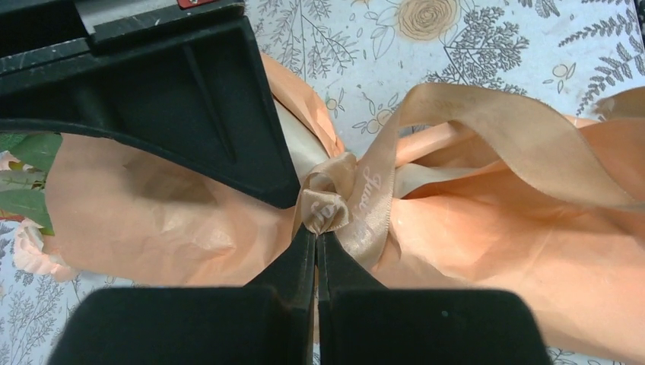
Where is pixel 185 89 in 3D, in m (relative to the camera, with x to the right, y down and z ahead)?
(-0.051, -0.036, 0.121)

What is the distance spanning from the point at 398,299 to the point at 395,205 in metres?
0.12

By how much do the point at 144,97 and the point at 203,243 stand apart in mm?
92

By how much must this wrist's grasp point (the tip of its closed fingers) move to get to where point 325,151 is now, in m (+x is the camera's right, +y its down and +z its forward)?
(0.003, -0.038, 0.038)

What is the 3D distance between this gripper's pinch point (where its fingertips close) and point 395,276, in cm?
4.4

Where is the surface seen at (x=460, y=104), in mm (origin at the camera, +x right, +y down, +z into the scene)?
(61, -36, 146)

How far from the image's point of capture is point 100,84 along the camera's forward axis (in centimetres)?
11.1

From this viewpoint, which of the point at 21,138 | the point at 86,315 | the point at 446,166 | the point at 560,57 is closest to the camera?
the point at 86,315

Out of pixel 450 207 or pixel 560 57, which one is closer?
pixel 450 207

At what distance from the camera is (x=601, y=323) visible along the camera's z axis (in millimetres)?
131

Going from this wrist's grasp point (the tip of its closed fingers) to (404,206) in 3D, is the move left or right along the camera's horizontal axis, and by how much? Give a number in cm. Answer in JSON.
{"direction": "right", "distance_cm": 3.9}

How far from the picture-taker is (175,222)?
0.18 m

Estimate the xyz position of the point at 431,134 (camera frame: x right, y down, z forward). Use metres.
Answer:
(0.052, -0.025, 0.158)

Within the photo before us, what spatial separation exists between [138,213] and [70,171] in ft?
0.16

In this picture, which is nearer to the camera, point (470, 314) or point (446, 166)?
point (470, 314)

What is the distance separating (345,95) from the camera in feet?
0.76

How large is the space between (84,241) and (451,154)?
0.22 m

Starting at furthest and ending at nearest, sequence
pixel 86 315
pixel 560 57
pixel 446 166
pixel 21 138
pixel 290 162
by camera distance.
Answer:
pixel 21 138 → pixel 560 57 → pixel 446 166 → pixel 290 162 → pixel 86 315

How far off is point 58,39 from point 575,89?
0.25 meters

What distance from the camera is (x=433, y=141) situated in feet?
0.52

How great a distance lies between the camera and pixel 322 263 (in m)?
0.10

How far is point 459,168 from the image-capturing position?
15.7cm

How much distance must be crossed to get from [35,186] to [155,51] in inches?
9.40

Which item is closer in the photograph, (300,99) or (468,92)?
(468,92)

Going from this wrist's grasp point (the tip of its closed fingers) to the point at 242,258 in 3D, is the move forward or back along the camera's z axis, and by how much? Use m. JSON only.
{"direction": "forward", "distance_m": 0.035}

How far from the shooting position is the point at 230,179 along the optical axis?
137mm

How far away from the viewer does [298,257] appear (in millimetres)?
98
